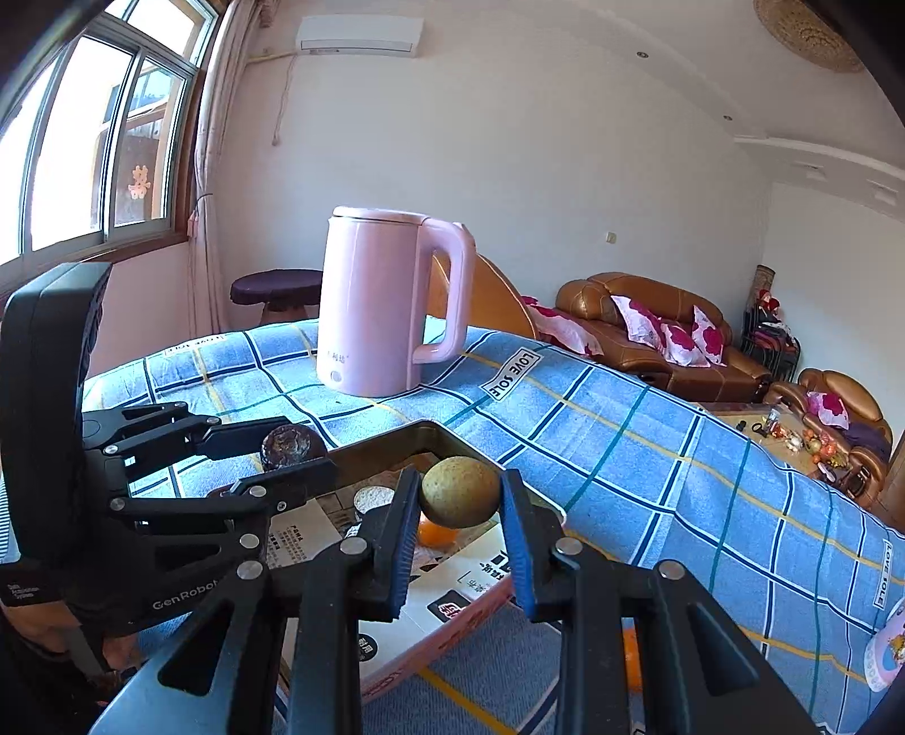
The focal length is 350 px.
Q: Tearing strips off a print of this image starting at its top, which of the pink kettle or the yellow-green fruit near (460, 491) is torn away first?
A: the pink kettle
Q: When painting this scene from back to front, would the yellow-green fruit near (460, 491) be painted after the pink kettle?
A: yes
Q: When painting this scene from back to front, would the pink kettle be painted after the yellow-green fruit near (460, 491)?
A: no
